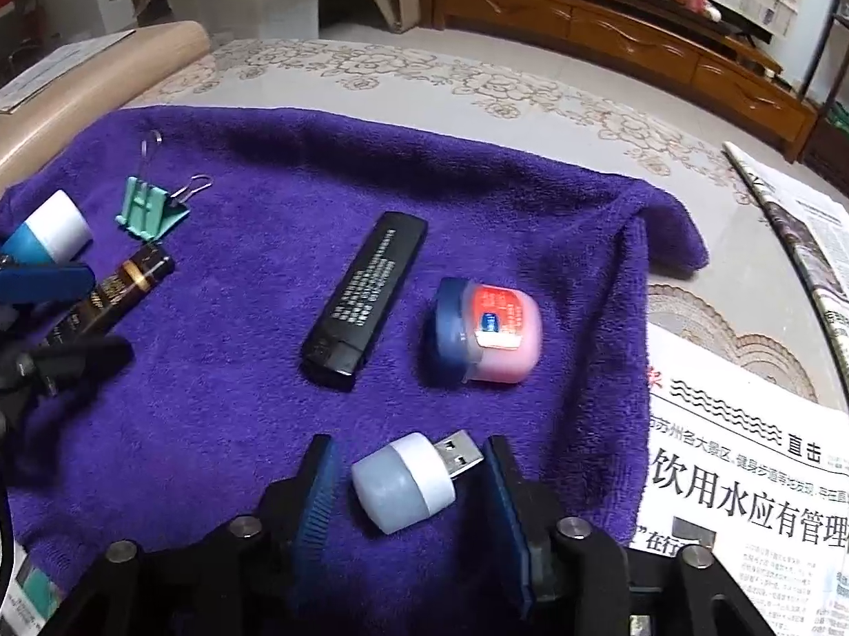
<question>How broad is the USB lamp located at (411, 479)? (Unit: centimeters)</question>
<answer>2.2 centimeters</answer>
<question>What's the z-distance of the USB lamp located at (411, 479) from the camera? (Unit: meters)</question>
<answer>0.102 meters</answer>
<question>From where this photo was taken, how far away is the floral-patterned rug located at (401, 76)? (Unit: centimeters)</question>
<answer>29.0 centimeters</answer>
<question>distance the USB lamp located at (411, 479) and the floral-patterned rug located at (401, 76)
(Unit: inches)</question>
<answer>12.1 inches</answer>
